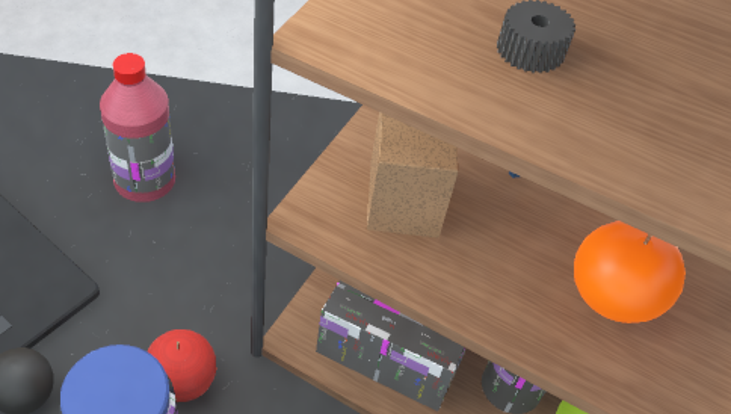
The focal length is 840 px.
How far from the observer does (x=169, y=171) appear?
87.2 cm

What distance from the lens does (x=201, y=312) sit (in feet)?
2.630

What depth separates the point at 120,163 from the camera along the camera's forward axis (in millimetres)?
836

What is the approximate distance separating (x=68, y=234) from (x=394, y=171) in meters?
0.412

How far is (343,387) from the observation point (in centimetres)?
75.7

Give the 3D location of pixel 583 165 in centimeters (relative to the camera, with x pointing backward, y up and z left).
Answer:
(-46.2, 2.2, -11.4)

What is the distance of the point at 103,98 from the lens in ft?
2.621

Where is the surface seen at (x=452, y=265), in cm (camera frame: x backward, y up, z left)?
(-63.4, -4.3, -6.3)

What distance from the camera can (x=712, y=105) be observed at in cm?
50.3

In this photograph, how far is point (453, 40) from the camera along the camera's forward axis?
51.7 cm

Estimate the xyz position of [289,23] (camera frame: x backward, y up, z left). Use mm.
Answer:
(-513, 112, 47)

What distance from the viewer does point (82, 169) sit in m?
0.896

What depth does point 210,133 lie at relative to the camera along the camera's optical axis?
3.118 ft
